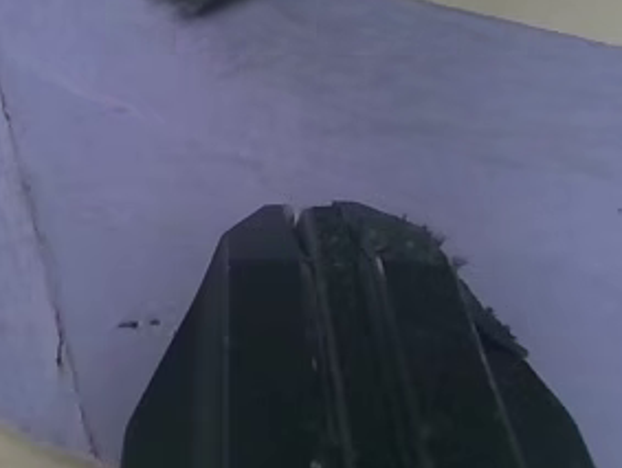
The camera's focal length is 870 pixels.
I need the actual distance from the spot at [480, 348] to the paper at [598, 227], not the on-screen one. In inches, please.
1.5 in.
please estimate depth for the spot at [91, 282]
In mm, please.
92 mm.
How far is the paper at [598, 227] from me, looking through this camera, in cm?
10.1 cm.
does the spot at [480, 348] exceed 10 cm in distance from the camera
No.
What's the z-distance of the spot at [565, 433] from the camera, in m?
0.066 m.
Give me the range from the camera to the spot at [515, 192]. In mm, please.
103 mm.
